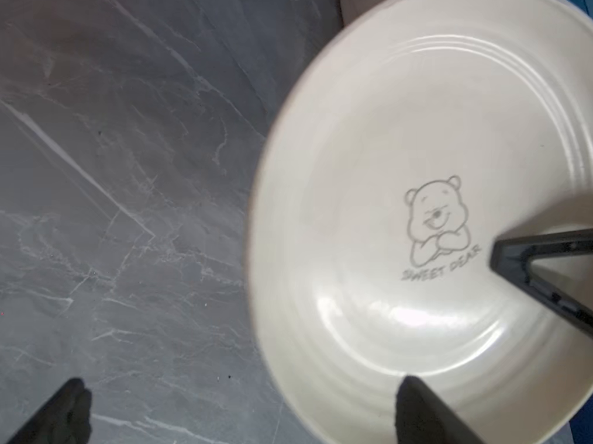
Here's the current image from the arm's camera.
Q1. Would an arrow drawn from the gripper pointing away from the bear drawing aim to the right or left?
A1. Left

Q2. If the gripper and the bear drawing were listed in the camera's left-to-right order, would the bear drawing come last?
A2. Yes

